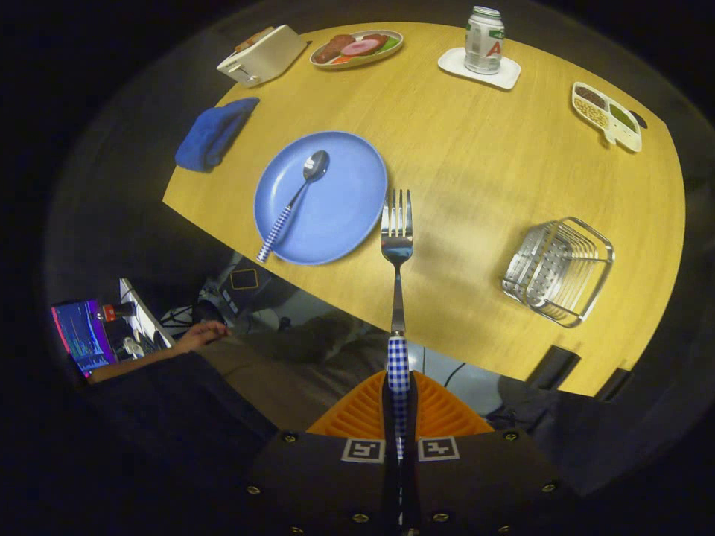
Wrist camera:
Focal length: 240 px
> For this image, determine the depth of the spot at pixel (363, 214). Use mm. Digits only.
309
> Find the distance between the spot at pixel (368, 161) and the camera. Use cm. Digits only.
30.3
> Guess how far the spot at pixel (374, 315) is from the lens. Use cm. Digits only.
31.5
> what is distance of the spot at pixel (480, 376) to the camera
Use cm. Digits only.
96.6
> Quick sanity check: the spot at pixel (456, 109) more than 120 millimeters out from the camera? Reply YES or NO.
YES.
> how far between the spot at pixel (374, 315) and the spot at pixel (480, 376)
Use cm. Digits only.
101.2
